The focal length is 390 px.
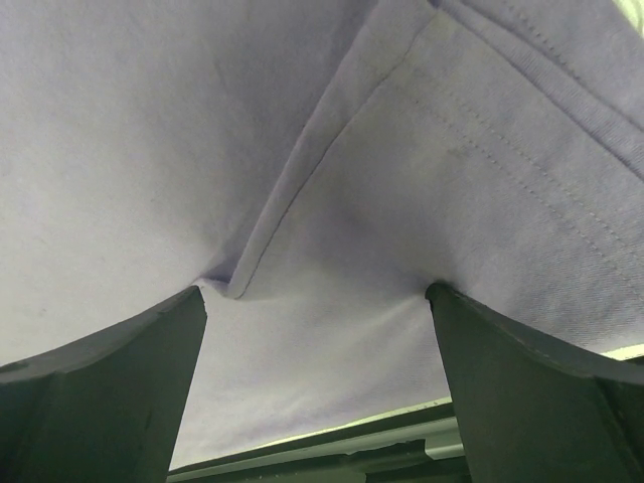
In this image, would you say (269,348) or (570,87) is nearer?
(570,87)

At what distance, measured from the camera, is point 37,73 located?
131 millimetres

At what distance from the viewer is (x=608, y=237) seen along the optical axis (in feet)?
0.383

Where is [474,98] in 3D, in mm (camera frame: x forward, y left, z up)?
(101, -39, 39)

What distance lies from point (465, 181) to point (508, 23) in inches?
1.65

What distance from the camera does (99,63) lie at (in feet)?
0.403

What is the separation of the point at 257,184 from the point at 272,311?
2.70 inches

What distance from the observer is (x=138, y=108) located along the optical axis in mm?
129

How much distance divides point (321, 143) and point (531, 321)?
0.102 meters

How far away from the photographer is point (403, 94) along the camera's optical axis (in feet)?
0.344

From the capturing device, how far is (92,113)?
5.35 inches

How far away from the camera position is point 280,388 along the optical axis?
229 millimetres

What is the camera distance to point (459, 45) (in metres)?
0.094

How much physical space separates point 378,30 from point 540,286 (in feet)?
0.324

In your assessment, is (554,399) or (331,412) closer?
(554,399)

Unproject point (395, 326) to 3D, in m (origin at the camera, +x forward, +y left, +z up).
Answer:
(0.168, -0.031, -0.034)

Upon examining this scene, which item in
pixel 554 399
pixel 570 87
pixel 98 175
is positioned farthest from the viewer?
pixel 98 175

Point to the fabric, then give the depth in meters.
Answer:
(332, 151), 0.122 meters
